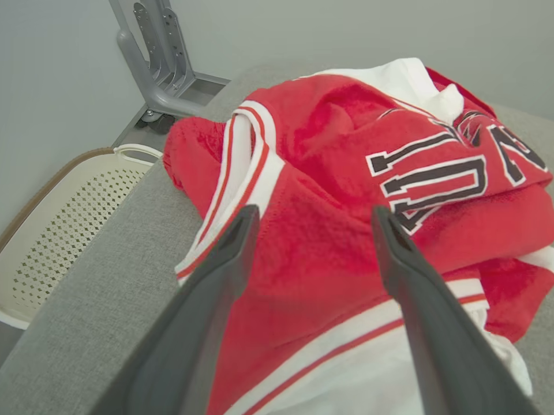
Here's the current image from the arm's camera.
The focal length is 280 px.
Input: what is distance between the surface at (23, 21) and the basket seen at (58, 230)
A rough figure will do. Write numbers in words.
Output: Thirteen inches.
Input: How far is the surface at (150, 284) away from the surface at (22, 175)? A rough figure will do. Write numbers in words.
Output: Seventeen inches.
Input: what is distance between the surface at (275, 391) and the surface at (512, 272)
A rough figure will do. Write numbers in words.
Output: Six inches.
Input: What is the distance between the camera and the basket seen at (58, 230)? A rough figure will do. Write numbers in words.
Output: Twenty inches.
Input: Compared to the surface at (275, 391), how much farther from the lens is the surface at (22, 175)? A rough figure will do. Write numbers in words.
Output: Thirteen inches.
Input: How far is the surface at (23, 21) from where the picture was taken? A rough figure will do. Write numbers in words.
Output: Fifteen inches.
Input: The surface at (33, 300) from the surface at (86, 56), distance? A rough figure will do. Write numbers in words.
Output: Sixteen inches.
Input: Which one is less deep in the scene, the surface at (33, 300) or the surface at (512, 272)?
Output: The surface at (512, 272).
